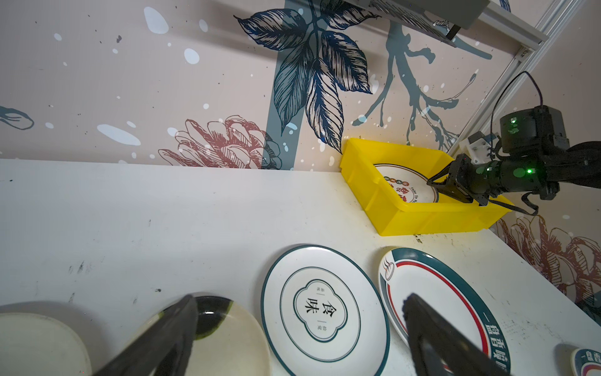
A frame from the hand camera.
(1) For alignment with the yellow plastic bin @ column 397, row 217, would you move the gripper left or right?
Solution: Right
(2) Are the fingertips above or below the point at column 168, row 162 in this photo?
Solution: Below
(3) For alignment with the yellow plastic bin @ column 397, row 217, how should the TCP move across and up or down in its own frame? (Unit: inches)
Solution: 7.8 in to the right, 6.0 in down
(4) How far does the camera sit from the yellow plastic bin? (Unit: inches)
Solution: Roughly 16.3 in
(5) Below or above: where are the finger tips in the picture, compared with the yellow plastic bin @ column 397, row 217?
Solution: Below
